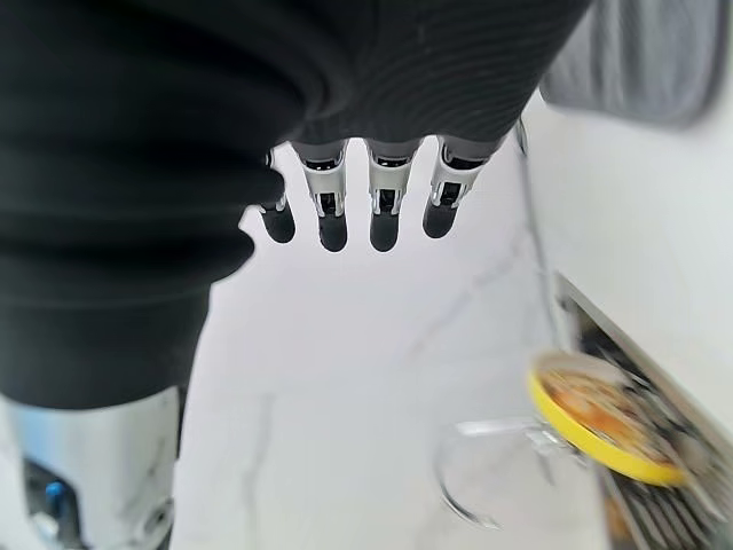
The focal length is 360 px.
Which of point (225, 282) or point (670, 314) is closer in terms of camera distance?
point (670, 314)

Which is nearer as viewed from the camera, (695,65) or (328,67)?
(328,67)

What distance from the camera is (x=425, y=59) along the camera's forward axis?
66 mm

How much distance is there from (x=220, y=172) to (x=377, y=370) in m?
0.810

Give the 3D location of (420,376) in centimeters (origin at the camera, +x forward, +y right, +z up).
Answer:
(82.1, 16.2, -19.0)

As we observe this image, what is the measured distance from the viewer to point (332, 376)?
0.861m

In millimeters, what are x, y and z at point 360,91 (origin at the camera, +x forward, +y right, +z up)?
(73, 2, 40)

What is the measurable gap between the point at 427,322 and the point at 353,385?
0.784 ft

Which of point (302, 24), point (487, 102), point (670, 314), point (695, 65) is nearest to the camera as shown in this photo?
point (302, 24)

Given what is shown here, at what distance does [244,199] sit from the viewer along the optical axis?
2.37 inches

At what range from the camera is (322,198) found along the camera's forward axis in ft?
0.560

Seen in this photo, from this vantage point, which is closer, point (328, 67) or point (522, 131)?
point (328, 67)

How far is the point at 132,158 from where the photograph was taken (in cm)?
4.7

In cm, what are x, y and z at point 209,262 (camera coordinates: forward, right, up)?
(6.0, -2.3, 0.5)

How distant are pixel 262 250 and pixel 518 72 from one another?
741mm

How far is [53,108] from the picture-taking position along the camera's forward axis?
42 mm

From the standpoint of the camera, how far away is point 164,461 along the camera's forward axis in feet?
0.230

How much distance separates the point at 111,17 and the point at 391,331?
77.4cm

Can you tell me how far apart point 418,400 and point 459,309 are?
0.243m

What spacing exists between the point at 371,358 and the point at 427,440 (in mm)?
254

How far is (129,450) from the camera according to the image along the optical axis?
62 mm

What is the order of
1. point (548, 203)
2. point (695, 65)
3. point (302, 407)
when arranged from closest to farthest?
point (695, 65) < point (548, 203) < point (302, 407)

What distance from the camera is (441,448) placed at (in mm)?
877
